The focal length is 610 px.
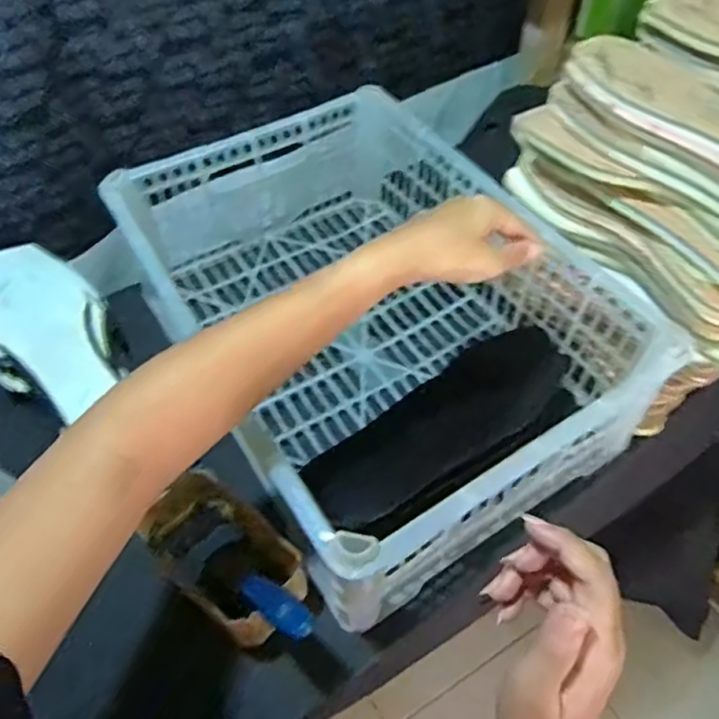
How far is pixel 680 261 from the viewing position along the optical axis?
0.470 m

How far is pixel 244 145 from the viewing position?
0.619m

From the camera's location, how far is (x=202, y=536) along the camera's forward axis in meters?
0.505

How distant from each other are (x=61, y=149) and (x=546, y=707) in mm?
715

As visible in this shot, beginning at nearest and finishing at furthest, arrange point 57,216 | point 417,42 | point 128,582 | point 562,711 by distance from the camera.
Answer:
1. point 562,711
2. point 128,582
3. point 57,216
4. point 417,42

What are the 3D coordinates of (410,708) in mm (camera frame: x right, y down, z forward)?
(100, 688, 1196)

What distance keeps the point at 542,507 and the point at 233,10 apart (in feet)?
2.169

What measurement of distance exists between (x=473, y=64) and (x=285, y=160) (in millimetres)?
515

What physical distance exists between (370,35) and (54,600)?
0.842 metres

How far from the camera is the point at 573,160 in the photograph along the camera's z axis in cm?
51.4

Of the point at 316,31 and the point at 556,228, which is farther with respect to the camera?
the point at 316,31

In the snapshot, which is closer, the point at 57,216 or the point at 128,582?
the point at 128,582

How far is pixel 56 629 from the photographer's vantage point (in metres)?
0.269

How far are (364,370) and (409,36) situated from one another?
58.5 cm

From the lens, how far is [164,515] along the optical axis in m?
0.486

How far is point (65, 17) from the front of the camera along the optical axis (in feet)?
2.049

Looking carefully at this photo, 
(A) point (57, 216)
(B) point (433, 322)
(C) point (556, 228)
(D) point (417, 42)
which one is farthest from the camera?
(D) point (417, 42)

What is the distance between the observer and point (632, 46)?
478mm

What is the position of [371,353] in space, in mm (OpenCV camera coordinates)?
(13, -6, 622)

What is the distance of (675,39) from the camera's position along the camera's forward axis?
51.8 cm

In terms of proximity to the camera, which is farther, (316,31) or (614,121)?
(316,31)

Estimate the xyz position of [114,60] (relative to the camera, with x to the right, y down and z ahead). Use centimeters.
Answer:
(-27.5, -33.5, 68.1)

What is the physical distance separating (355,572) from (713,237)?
0.348m
